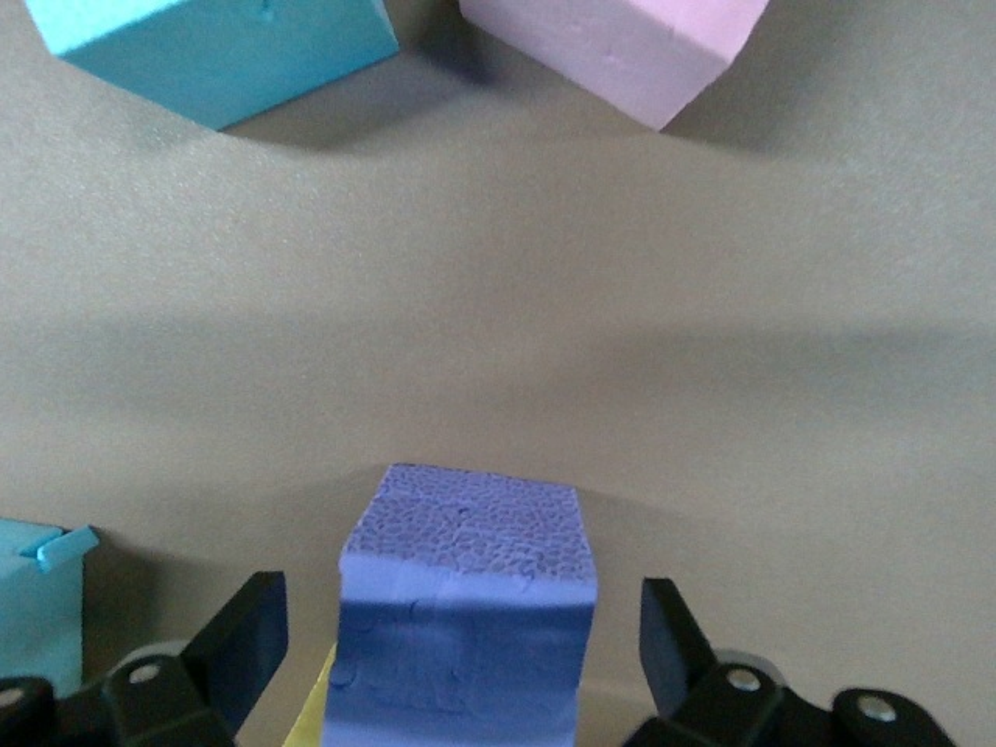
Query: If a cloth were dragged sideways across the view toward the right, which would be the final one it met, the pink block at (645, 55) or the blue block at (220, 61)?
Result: the pink block
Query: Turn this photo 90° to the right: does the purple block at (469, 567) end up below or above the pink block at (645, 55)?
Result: above
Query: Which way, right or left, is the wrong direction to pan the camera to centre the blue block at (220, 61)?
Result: right
